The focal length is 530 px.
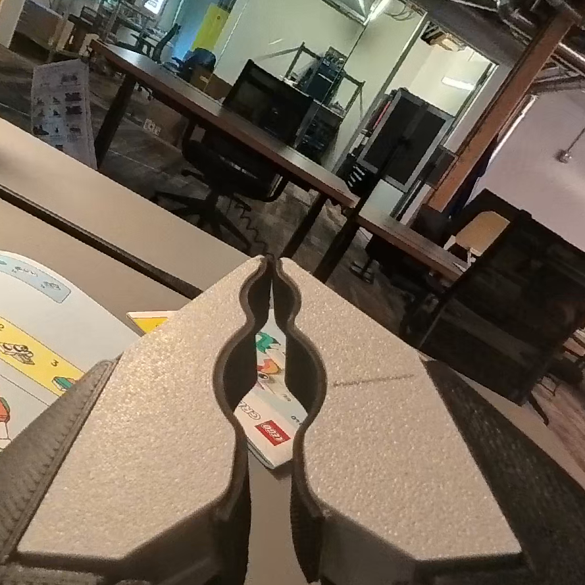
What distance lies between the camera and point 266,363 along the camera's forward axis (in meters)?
0.341

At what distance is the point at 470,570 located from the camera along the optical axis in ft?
0.207

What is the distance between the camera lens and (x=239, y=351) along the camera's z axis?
10.0 cm

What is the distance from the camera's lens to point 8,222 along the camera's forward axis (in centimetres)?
32.7

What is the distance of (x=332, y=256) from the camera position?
254.9 centimetres

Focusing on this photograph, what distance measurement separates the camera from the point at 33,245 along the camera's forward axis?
32.0cm

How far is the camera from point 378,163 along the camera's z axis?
2.040 m
